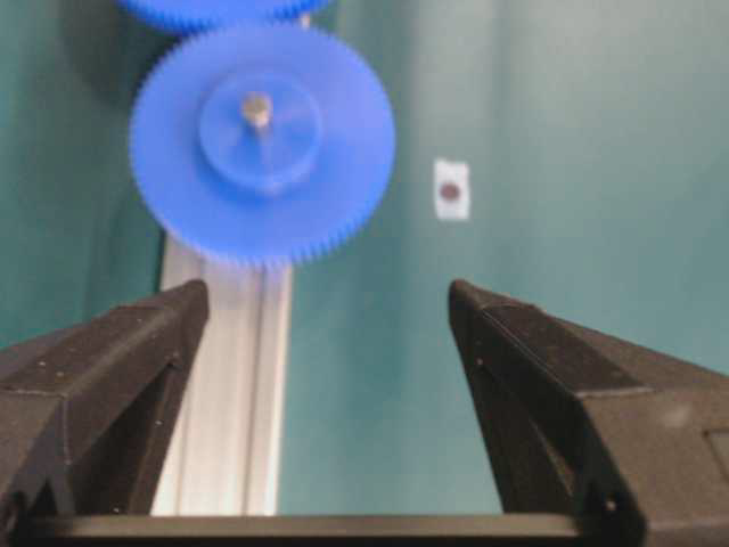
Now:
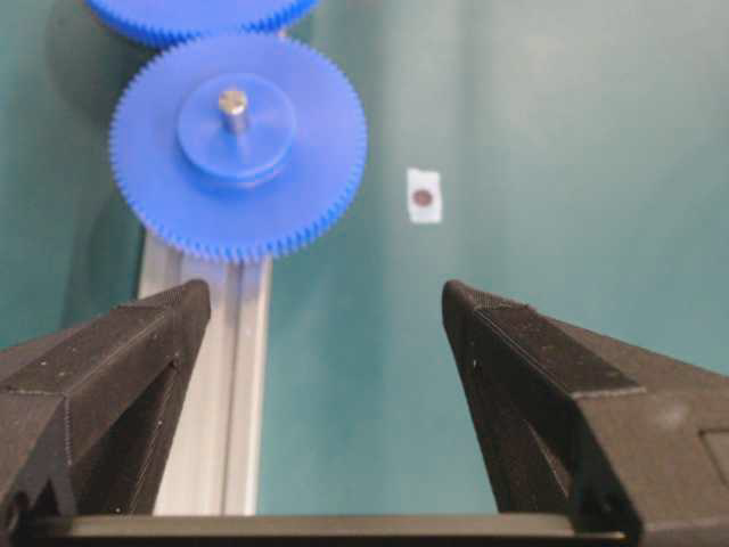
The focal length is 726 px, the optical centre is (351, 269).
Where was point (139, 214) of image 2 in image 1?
[158, 216]
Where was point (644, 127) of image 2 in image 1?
[682, 118]
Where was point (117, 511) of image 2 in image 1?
on the gripper
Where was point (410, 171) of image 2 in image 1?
[438, 162]
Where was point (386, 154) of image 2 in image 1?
[413, 146]
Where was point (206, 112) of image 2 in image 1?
[228, 115]
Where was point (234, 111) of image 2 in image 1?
[257, 116]
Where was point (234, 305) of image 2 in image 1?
[256, 307]
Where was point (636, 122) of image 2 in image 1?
[674, 113]
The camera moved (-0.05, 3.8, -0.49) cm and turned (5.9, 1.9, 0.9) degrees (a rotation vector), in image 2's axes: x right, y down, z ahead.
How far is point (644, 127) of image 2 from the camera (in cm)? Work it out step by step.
Same point in image 1: (682, 118)
Lens distortion: small
Without the rotation = (682, 118) rotated by (-5.9, -1.9, -0.9) degrees = (647, 191)
Disparity in y = 191 - 127 = 64 px
Pixels from centre = 191 - 269 = -78 px
Depth = (focal length × move down - pixels from centre × move ahead) / disparity = (726 × 3.8 - (-78) × (-0.49)) / 64 = (2758.8 - 38.22) / 64 = 2720.58 / 64 = 42.5 cm
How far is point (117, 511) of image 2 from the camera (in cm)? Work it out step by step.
Same point in image 1: it moves with the camera, so can't triangulate
Depth by eye ≈ 12.1 cm
